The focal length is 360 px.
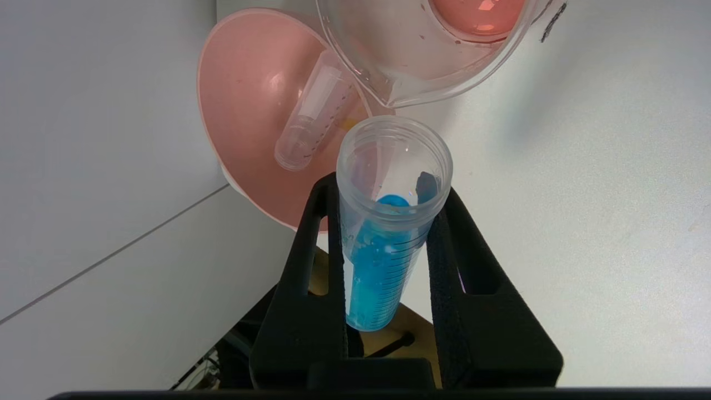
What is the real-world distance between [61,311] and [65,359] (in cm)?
7.3

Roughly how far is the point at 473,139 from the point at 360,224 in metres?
0.168

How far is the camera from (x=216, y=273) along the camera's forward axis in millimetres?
553

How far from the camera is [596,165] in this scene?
0.699ft

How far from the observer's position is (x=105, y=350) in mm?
415

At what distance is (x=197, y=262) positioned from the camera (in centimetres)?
49.0

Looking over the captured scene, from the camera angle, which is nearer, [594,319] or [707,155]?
[707,155]

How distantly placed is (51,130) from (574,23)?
0.332 m

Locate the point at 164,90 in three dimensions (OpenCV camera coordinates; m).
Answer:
(-0.161, -0.092, 0.305)

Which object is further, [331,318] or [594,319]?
[594,319]

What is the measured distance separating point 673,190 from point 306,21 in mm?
221

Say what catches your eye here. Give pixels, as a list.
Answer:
- container (428, 50)

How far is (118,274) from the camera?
36.9 cm

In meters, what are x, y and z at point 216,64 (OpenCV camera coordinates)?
(-0.093, -0.092, 0.245)

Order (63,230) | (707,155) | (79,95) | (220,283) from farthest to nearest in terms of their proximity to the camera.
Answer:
1. (220,283)
2. (63,230)
3. (79,95)
4. (707,155)

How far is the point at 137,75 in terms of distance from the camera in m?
0.278

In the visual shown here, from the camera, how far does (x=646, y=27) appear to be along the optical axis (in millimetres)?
172

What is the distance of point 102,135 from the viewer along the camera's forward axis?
0.278 meters
